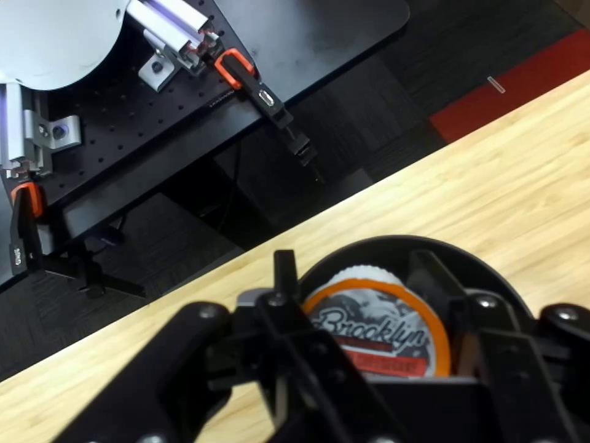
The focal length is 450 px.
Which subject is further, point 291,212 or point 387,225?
point 291,212

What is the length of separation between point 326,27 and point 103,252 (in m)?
1.12

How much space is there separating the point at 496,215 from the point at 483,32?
118.5 cm

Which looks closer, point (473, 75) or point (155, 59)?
point (155, 59)

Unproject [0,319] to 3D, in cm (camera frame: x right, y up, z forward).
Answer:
(-93.3, -30.9, 138.9)

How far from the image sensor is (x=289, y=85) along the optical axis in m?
0.46

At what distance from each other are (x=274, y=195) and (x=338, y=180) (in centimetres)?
18.3

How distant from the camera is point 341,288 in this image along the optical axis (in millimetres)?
158

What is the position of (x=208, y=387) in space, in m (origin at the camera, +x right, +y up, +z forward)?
(-0.022, -0.043, 0.115)

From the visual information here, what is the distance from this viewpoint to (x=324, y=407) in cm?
7.8

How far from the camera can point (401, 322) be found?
151 mm

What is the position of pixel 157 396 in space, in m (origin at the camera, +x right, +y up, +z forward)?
(-0.027, -0.034, 0.087)

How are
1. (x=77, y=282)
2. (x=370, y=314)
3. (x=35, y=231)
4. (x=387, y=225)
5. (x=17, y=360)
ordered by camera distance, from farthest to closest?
(x=17, y=360), (x=77, y=282), (x=35, y=231), (x=387, y=225), (x=370, y=314)

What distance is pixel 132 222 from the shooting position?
4.449ft

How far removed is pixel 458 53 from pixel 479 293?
1.32m

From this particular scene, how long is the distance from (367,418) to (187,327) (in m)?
0.05

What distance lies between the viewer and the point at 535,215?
30.4cm

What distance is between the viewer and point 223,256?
1271 mm

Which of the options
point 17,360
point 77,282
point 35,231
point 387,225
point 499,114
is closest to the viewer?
point 387,225

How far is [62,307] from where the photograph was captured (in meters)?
1.35

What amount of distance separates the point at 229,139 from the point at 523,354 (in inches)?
15.89

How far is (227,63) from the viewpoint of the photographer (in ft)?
1.49

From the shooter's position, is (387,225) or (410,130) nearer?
(387,225)
